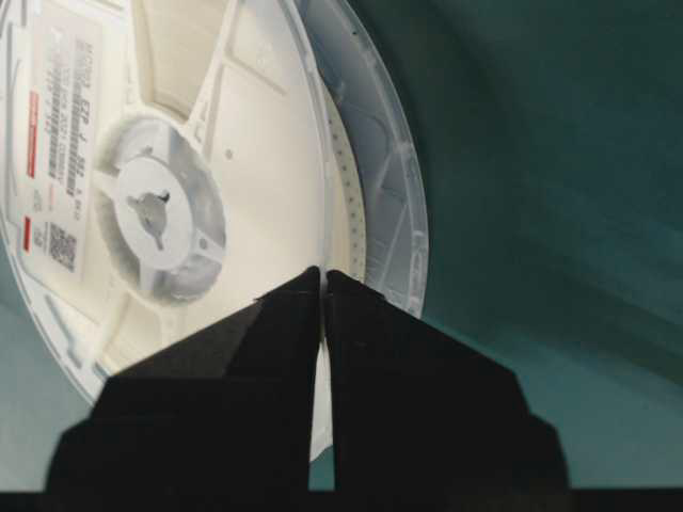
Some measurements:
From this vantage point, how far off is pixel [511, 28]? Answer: 144 mm.
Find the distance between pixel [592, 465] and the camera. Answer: 164 mm.
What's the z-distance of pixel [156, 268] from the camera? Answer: 224 mm.
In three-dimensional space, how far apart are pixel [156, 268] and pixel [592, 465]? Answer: 141 mm.
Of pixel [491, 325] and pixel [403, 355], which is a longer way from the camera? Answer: Pixel [491, 325].
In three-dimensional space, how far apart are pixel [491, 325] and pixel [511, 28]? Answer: 68 mm.
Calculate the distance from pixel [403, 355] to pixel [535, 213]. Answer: 72 mm.
